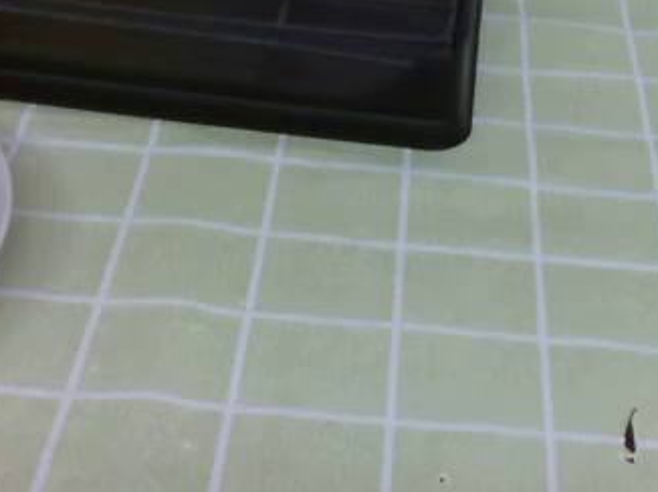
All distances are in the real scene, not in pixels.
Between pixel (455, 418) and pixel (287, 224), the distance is 104 mm.
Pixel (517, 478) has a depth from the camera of 376 mm.
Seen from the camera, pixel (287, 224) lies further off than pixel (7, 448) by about 78 mm.
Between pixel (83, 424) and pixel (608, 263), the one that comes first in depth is pixel (83, 424).
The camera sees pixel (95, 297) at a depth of 419 mm.
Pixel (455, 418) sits 391 mm from the camera.
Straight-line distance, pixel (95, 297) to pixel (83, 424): 53 mm.
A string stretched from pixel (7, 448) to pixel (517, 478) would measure 154 mm.
